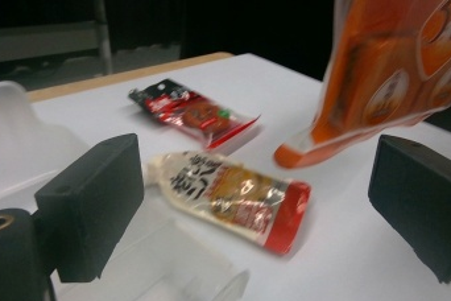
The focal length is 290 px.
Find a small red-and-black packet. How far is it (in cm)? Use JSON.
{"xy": [177, 106], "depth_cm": 38.7}
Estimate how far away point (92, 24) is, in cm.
168.9
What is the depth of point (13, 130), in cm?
23.2
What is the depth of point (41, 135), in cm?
24.7
